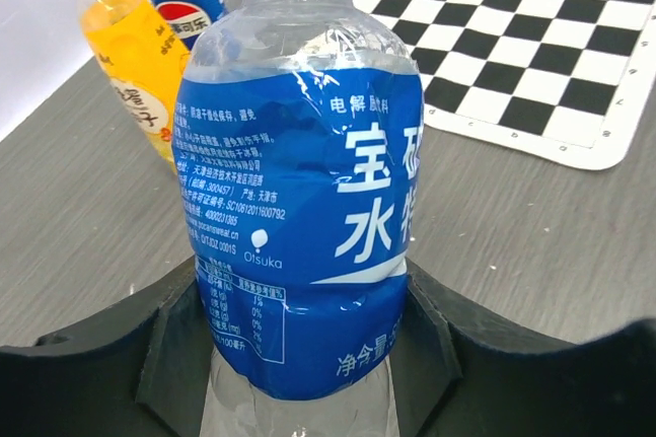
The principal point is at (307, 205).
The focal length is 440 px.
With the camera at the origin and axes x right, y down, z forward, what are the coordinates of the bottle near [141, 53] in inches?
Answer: -4.5, -4.1, 11.7
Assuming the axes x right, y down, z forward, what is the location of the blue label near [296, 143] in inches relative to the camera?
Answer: -0.1, -0.4, 3.2
